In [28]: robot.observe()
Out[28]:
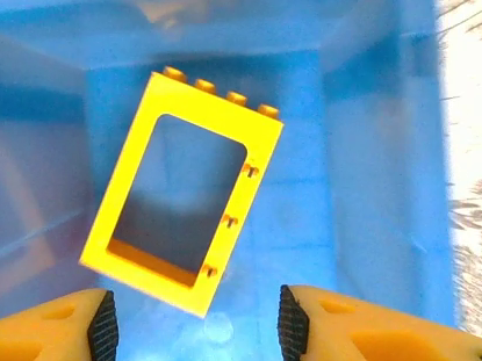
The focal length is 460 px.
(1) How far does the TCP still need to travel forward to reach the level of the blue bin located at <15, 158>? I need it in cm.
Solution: about 8.0 cm
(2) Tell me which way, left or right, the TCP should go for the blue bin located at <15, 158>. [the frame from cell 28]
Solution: left
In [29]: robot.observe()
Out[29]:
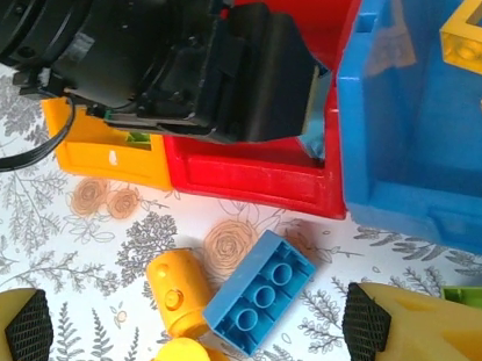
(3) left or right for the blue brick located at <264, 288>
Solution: right
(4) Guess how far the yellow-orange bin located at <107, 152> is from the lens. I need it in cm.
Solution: about 35.0 cm
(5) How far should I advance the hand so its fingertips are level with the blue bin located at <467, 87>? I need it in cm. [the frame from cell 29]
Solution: about 19.7 cm
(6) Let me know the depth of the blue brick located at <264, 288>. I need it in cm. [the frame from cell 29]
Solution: about 25.9 cm
